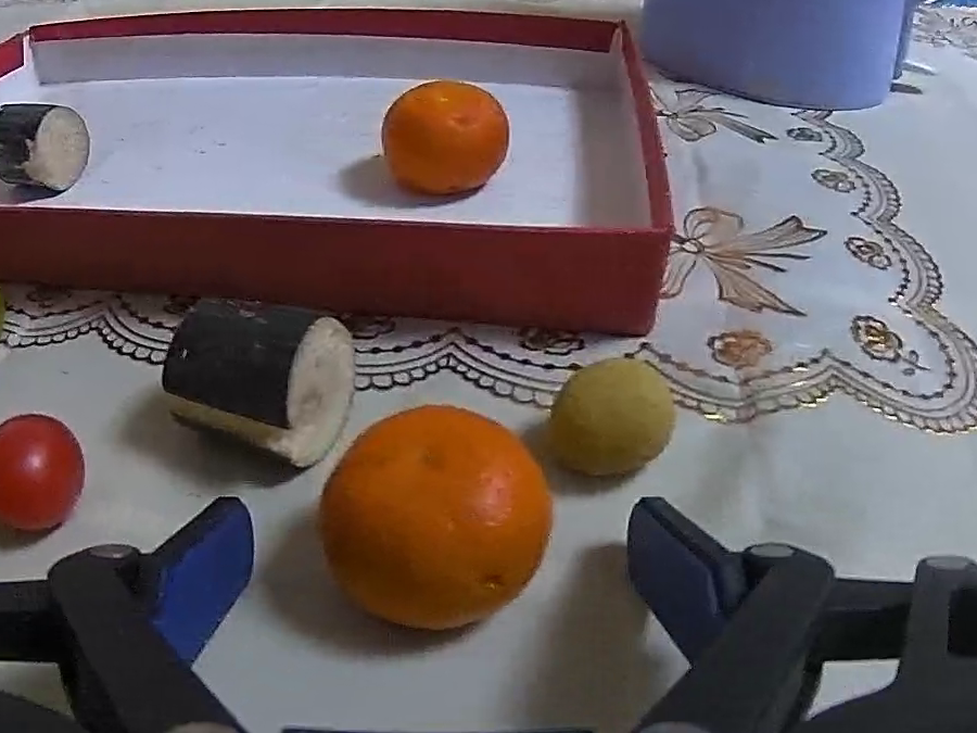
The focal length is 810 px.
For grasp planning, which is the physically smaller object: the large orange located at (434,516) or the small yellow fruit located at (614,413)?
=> the small yellow fruit
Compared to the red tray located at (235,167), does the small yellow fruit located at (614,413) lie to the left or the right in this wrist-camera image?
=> right
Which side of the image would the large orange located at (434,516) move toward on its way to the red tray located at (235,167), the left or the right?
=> left
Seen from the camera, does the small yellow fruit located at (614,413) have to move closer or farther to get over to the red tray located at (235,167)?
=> farther
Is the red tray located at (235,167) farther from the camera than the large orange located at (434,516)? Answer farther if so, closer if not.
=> farther
